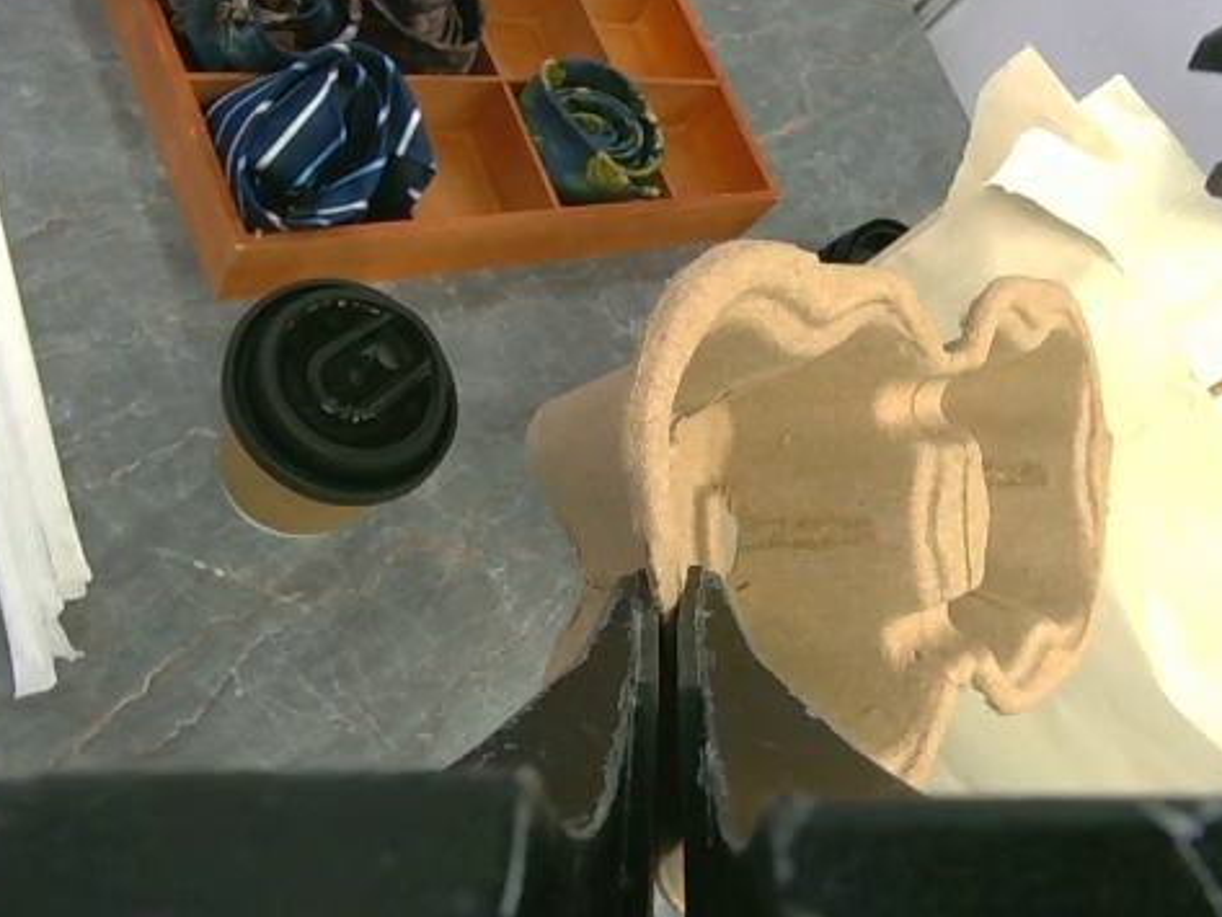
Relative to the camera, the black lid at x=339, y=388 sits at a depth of 37.3cm.
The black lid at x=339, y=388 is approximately 8.2cm in width.
